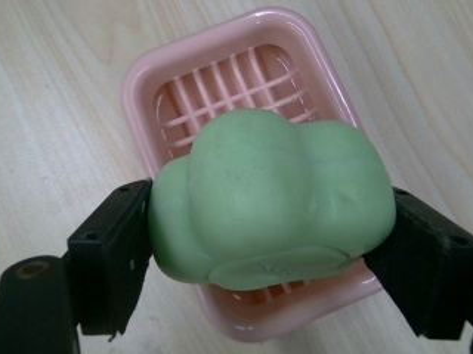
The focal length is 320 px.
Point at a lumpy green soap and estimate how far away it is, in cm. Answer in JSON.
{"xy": [272, 208], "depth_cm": 6.5}
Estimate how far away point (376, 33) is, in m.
0.165
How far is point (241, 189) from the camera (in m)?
0.065
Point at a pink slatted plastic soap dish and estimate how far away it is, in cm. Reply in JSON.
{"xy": [253, 62], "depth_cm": 15.1}
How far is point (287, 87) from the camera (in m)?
0.152
